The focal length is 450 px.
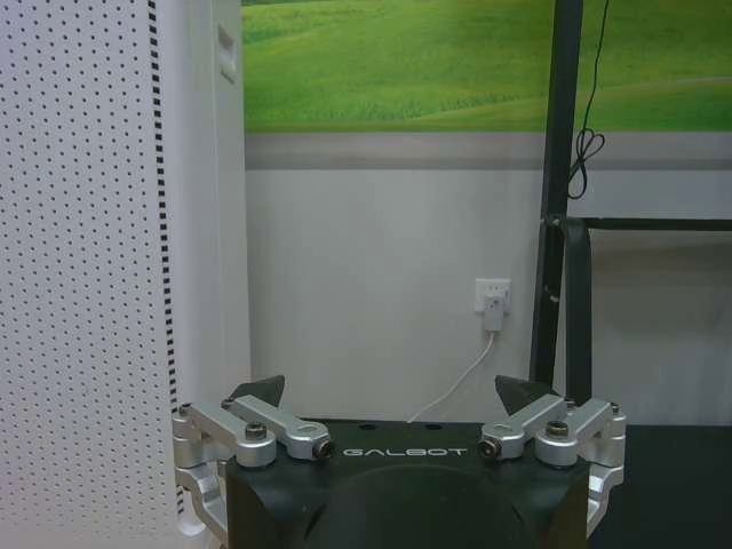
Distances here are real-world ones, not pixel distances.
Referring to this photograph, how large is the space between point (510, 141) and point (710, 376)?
75.2 centimetres

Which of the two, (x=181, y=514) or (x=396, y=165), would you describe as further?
(x=396, y=165)

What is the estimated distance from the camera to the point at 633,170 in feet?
3.338

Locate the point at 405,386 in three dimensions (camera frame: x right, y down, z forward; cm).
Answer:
(9.6, 25.8, 112.5)

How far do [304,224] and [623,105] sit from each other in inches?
30.29

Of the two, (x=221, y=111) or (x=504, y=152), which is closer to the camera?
(x=221, y=111)

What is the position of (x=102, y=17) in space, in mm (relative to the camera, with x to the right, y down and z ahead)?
(-314, -315, 530)

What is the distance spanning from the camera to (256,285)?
109.6cm

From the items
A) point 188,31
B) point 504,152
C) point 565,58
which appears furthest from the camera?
point 504,152

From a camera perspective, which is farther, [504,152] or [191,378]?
[504,152]

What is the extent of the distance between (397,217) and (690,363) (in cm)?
79.2

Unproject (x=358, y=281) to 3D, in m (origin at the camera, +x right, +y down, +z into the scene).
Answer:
(-0.020, -0.001, 1.091)

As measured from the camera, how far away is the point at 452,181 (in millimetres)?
1042

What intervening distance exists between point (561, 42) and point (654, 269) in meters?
0.561

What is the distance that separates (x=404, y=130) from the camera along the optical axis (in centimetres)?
102.9

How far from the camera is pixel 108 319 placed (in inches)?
23.20

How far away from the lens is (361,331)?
1.110 metres

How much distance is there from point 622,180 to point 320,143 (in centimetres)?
69.7

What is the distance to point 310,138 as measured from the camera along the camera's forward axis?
1042mm

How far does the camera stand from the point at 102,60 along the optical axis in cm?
53.8

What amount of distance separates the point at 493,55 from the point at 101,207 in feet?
2.801

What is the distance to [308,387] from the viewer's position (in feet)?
3.730

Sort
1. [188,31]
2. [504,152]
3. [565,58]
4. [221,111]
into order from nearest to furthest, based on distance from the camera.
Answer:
[188,31] → [221,111] → [565,58] → [504,152]
